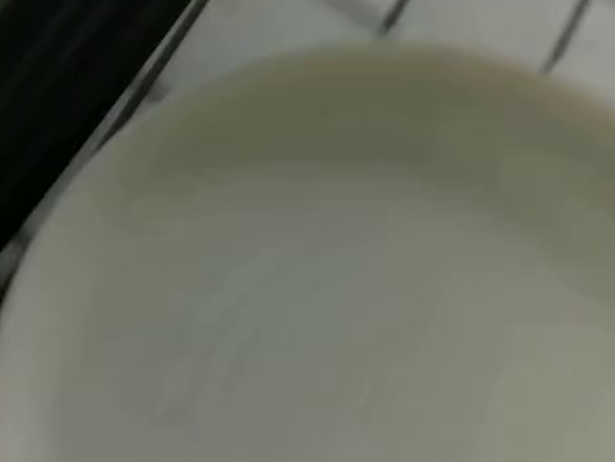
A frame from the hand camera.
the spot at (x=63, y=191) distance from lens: 323 millimetres
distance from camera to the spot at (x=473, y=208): 350 millimetres
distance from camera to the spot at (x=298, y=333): 324 millimetres
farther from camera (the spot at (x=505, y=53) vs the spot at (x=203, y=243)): the spot at (x=505, y=53)
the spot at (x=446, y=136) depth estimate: 348 millimetres
